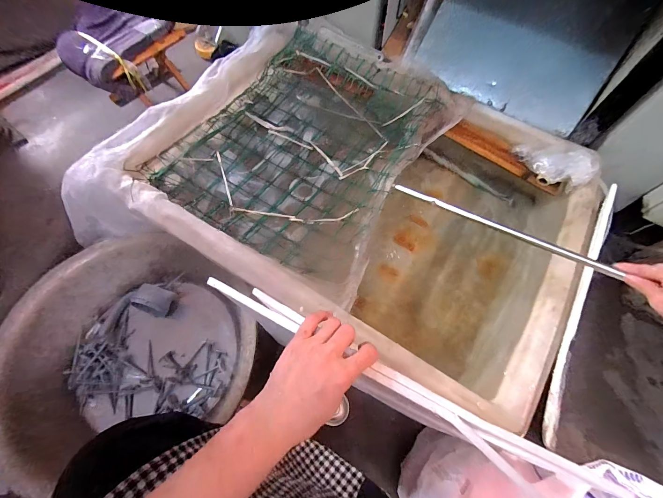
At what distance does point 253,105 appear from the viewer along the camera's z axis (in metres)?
0.914

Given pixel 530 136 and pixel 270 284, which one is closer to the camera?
pixel 270 284

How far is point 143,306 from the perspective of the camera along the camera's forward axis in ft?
2.828

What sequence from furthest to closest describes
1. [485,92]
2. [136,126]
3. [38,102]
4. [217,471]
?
[38,102], [485,92], [136,126], [217,471]

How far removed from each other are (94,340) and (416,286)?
0.871 meters

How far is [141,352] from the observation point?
81.3cm

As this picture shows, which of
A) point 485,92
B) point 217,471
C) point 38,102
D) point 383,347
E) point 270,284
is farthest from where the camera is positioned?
point 38,102

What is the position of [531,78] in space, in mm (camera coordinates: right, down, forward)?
(549, -467, 828)

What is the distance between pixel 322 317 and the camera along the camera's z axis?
329mm

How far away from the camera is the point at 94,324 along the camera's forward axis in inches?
31.99

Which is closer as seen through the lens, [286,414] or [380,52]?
[286,414]

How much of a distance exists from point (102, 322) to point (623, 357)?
1.452 meters

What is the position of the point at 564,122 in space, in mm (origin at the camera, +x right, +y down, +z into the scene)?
(659, -358, 854)

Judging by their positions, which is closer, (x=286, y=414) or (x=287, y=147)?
(x=286, y=414)

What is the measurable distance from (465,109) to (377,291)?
58.1cm

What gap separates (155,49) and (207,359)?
1015 mm

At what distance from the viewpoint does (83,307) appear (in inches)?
35.22

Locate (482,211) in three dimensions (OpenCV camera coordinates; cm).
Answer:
(46.7, -11.6, 93.6)

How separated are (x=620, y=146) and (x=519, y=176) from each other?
0.317 meters

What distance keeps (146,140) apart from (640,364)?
4.809 ft

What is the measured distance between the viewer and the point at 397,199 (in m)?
0.888

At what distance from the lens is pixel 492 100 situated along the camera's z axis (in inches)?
35.27

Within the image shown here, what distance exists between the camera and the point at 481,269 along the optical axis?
0.865 metres
